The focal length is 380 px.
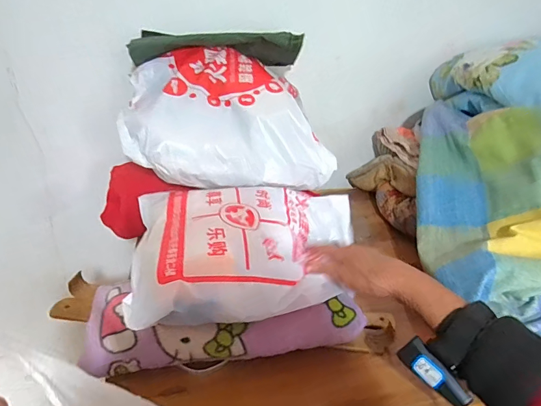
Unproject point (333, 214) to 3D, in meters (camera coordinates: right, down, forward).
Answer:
(0.092, 0.017, 0.546)

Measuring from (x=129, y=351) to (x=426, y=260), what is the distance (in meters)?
0.402

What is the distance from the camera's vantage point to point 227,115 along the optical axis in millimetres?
538

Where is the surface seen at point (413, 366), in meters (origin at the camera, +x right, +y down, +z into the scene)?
(0.138, 0.158, 0.364)

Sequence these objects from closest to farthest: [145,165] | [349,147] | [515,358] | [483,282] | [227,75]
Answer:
[515,358]
[483,282]
[145,165]
[227,75]
[349,147]

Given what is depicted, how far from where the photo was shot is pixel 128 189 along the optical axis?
0.592m

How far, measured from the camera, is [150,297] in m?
0.377

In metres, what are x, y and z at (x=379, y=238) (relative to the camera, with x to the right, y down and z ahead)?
(0.206, 0.068, 0.712)

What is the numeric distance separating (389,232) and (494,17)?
0.796 m

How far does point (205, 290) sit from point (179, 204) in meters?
0.153

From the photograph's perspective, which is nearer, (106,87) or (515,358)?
(515,358)

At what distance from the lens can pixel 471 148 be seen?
612 millimetres

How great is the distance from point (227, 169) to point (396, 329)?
0.314 m

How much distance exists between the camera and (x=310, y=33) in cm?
78.3

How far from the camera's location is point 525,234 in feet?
1.582

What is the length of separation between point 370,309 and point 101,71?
0.657 meters

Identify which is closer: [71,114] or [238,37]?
[238,37]

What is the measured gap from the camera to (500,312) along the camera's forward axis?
45.2cm

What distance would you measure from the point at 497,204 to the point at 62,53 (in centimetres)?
78.7

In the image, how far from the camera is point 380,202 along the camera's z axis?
0.772 metres

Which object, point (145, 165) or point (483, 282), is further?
point (145, 165)

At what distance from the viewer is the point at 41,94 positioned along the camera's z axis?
0.716 metres

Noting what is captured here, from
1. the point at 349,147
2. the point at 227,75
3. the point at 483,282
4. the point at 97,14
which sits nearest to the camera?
the point at 483,282
